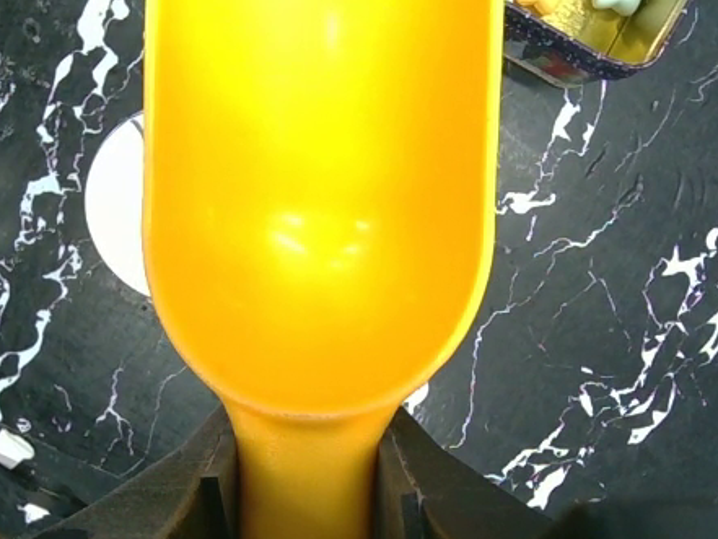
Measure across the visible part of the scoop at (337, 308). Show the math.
True size ≈ 5.1 cm
Endpoints: (157, 306), (475, 310)
Apparent size = √((475 − 157)² + (310 − 306)²) = 318 px
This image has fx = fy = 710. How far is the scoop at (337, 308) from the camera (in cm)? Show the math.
Distance from the camera = focal length × true size / apparent size = 710 × 5.1 / 318 = 11.4 cm
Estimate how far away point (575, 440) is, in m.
0.341
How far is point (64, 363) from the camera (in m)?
0.314
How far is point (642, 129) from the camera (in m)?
0.308
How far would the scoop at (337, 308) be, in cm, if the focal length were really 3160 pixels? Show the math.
Distance from the camera = focal length × true size / apparent size = 3160 × 5.1 / 318 = 50.7 cm
